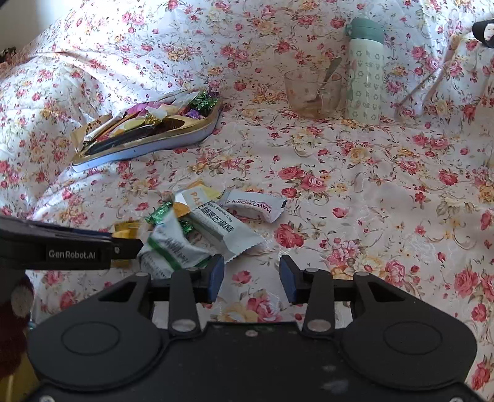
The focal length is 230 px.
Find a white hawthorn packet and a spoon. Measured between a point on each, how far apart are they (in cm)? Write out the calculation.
White hawthorn packet: pixel (256, 206), depth ≈ 21.3 cm
Spoon: pixel (332, 69), depth ≈ 27.5 cm
Gap in the image plane ≈ 22.1 cm
Depth gap = 27.5 − 21.3 = 6.2 cm
Straight-line distance = √(gap in the image plane² + depth gap²) = √(22.1² + 6.2²) = 23.0 cm
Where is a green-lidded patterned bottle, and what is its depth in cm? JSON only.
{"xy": [366, 71], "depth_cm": 29.8}
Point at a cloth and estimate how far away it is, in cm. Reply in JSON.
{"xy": [370, 185], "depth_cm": 22.3}
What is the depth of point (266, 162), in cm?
28.5
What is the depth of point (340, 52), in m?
0.352
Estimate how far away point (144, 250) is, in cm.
17.7
